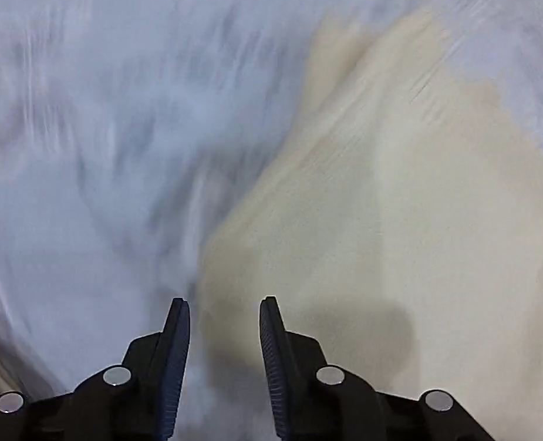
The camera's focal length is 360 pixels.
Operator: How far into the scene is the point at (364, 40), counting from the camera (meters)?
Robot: 0.229 meters.
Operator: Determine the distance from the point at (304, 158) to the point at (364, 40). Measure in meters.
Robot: 0.117 meters.
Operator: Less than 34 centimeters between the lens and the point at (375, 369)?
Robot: Yes.
